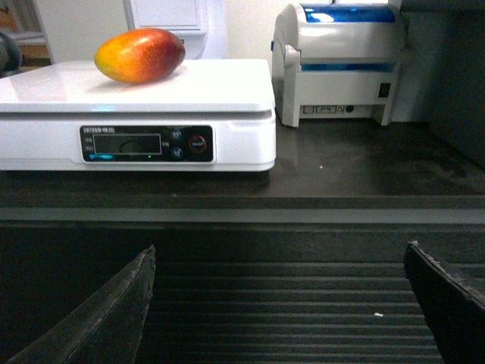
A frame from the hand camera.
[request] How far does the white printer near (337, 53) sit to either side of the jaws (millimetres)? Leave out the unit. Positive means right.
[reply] +110
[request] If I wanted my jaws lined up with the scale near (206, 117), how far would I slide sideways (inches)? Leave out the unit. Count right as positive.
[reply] -2.1
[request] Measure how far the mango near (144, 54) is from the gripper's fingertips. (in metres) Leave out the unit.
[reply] 0.313
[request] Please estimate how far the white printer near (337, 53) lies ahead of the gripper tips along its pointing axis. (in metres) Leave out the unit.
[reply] 0.390
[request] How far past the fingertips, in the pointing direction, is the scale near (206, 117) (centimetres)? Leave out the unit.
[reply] 21.4
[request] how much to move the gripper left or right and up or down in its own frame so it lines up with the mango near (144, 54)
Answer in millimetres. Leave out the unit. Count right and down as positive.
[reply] -128, -30
